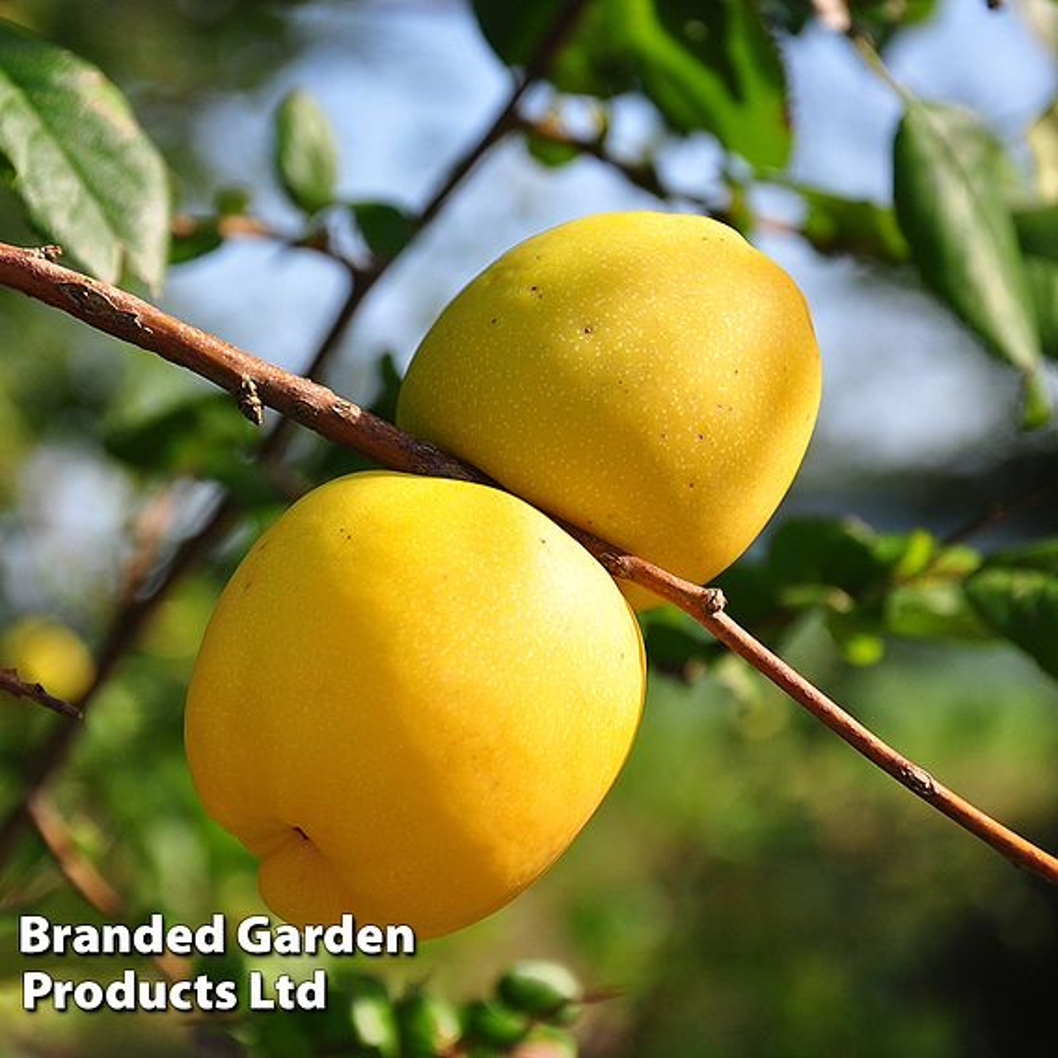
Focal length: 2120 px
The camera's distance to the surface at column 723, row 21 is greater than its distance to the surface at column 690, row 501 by 3.1 in.
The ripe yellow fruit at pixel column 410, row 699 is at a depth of 8.4 in.
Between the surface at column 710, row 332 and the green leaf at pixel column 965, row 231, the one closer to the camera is the surface at column 710, row 332.
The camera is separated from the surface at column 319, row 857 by 8.8 in.
